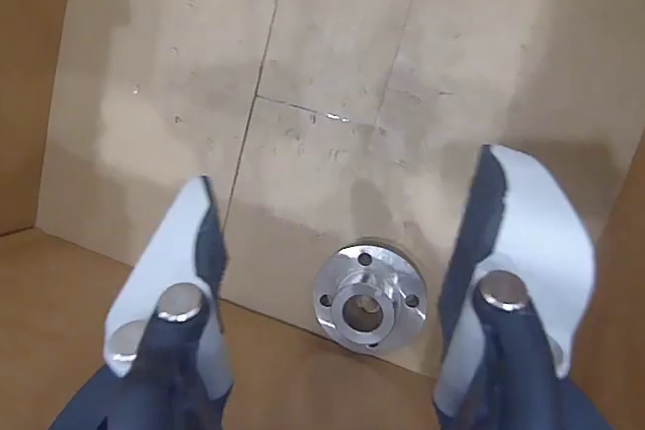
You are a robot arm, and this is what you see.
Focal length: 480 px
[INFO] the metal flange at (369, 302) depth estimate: 9.4 in.
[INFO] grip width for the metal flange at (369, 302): 2.2 in.
